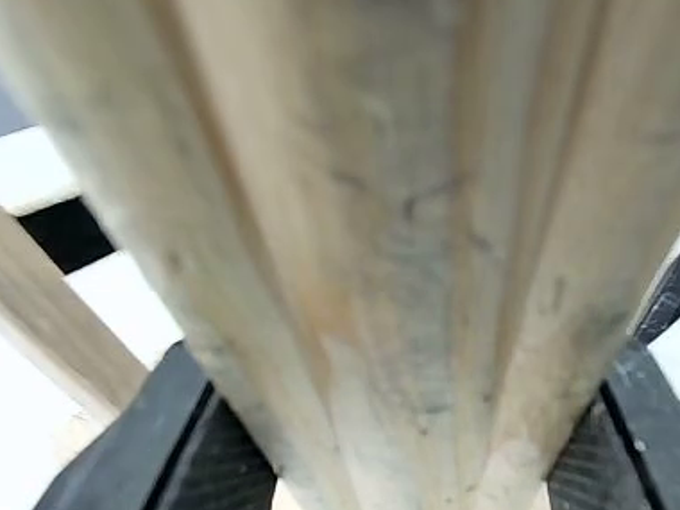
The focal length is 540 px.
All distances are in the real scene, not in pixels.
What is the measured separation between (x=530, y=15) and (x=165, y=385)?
5.8cm

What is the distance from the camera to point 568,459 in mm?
68

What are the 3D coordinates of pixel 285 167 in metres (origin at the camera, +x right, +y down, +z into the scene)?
(-0.004, -0.007, 0.042)

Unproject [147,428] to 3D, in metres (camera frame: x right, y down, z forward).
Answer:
(-0.021, 0.020, 0.064)

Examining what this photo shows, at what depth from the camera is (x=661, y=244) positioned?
0.047m

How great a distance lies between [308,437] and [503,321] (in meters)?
0.031

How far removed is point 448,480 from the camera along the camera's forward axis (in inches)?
2.80

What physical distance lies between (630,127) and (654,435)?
1.42 inches

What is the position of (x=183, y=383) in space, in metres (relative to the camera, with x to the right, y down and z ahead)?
(-0.019, 0.016, 0.070)

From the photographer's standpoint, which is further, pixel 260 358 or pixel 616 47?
pixel 260 358

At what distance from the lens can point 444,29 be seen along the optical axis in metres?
0.034

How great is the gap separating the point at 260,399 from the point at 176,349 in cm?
1.7

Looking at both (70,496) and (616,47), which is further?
(70,496)

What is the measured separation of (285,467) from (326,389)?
2.4 centimetres

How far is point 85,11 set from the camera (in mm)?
38

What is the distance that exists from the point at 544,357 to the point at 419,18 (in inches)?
1.48

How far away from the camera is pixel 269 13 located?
0.115ft

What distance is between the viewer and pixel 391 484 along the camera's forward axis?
0.072 m

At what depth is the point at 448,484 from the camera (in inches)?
2.84

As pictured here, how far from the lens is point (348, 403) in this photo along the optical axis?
0.060 meters

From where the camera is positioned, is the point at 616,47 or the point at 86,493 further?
the point at 86,493
